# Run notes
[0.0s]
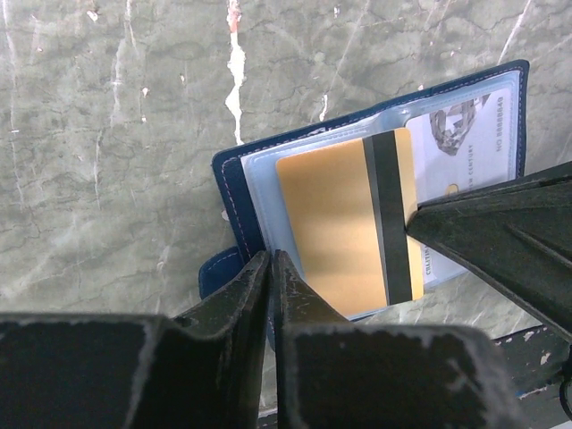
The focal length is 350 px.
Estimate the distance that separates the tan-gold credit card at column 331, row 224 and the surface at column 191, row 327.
89 mm
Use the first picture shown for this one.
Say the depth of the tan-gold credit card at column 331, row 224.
148 mm
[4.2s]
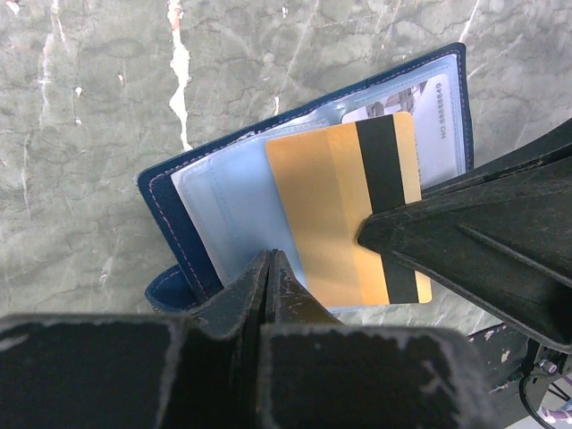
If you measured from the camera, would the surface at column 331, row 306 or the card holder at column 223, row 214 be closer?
the card holder at column 223, row 214
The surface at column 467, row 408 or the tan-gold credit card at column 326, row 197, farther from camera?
the tan-gold credit card at column 326, row 197
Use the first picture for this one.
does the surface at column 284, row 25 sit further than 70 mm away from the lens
yes
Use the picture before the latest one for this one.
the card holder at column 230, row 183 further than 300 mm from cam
no
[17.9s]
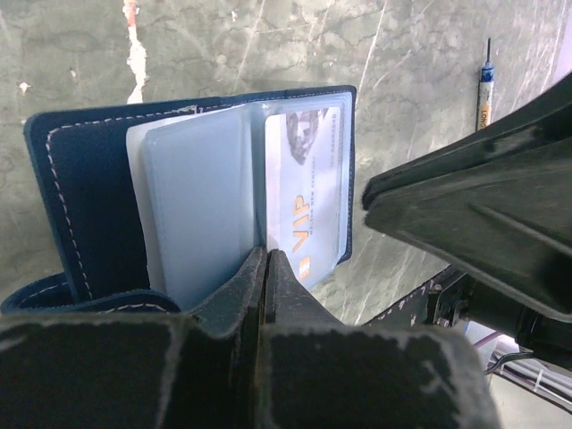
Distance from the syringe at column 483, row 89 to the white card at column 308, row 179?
247 mm
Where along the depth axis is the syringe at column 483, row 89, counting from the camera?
310 mm
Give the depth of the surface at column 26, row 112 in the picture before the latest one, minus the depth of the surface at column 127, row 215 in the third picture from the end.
-25 mm
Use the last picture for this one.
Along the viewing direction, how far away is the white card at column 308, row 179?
157 mm
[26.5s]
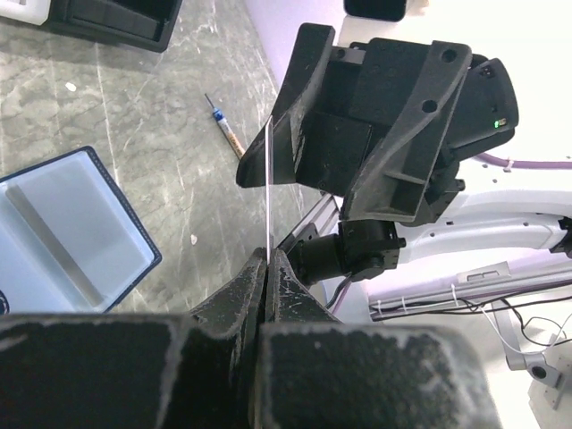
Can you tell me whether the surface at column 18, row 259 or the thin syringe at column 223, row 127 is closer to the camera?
the surface at column 18, row 259
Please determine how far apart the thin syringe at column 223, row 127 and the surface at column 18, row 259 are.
296 mm
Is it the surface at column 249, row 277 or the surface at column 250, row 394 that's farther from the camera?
the surface at column 249, row 277
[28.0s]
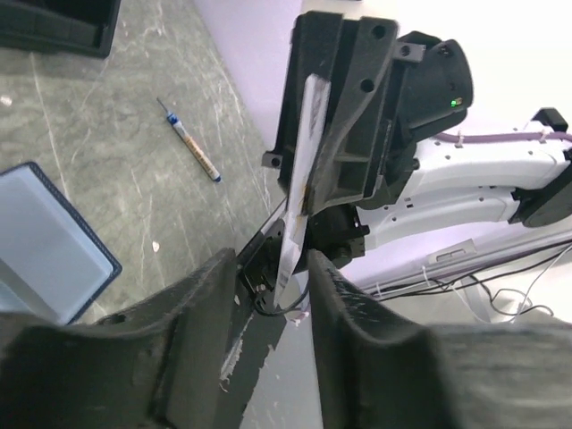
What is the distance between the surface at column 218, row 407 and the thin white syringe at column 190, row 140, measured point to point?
304 mm
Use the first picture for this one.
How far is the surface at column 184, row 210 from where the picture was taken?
137 mm
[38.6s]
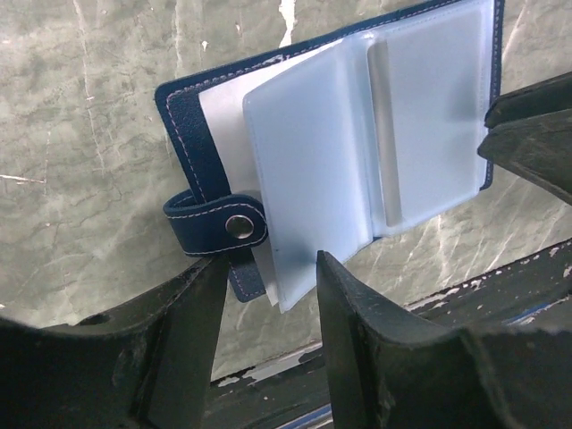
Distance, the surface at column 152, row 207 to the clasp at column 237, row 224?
38 mm
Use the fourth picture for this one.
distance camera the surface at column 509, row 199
360 mm
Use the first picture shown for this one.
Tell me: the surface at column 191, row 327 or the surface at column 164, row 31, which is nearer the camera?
the surface at column 191, row 327
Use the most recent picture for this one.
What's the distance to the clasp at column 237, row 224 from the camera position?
122 mm
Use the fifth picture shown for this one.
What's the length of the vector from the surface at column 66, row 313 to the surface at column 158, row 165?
197 mm
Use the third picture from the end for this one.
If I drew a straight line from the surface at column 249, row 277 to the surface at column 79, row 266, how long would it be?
159 mm
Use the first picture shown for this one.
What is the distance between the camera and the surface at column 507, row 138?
169 mm
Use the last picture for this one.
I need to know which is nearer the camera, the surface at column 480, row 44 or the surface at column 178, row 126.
the surface at column 178, row 126
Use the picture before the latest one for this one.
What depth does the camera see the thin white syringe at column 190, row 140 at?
442 mm
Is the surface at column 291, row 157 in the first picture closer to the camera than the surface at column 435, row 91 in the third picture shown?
yes
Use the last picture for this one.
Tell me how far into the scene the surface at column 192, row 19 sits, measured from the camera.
115 mm
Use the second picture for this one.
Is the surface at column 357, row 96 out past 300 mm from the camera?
no
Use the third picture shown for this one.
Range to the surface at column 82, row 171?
102 mm
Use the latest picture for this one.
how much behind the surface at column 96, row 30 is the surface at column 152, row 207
29 mm
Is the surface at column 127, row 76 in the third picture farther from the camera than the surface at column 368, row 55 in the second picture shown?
no
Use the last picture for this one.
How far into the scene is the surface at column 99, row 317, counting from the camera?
77 mm
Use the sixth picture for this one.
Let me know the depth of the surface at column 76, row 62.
108 mm
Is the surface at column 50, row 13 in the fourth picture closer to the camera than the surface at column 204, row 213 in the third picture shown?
no
